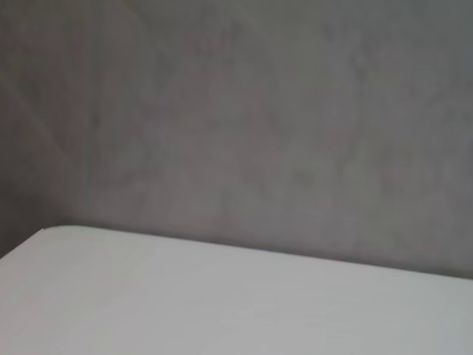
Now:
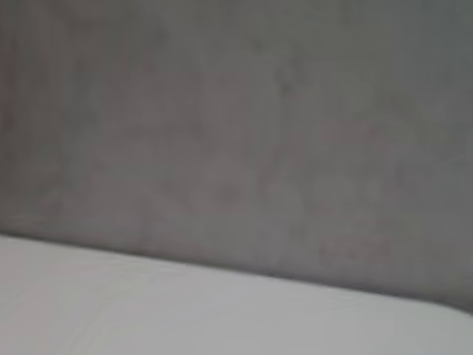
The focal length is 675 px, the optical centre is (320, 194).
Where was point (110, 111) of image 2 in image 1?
[189, 105]
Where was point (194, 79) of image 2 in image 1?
[269, 70]
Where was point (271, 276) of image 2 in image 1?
[346, 261]
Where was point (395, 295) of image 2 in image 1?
[471, 278]
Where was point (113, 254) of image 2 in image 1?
[195, 243]
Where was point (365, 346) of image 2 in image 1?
[446, 328]
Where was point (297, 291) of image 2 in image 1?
[373, 275]
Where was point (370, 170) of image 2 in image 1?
[443, 154]
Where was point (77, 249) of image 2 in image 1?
[160, 238]
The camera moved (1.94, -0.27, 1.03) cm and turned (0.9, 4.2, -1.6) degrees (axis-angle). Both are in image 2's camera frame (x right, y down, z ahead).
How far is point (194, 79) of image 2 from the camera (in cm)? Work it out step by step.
Match in image 1: (269, 70)
Lens distortion: small
Corrected for the turn = (269, 70) rotated by (-0.9, -4.2, 1.6) degrees = (222, 78)
Disparity in x = 222 - 194 = 28 px
Pixels from centre = 222 - 320 = -98 px
Depth = (focal length × move right - pixels from centre × move ahead) / disparity = (675 × 1.94 - (-98) × 1.03) / 28 = (1309.5 - (-100.94)) / 28 = 1410.44 / 28 = 50.4 cm
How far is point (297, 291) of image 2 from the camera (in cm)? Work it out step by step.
Match in image 1: (373, 275)
Lens distortion: small
Corrected for the turn = (373, 275) rotated by (-0.9, -4.2, 1.6) degrees = (321, 286)
Disparity in x = 321 - 297 = 24 px
Pixels from centre = 321 - 320 = 1 px
Depth = (focal length × move right - pixels from centre × move ahead) / disparity = (675 × 1.94 - 1 × 1.03) / 24 = (1309.5 - 1.03) / 24 = 1308.47 / 24 = 54.5 cm
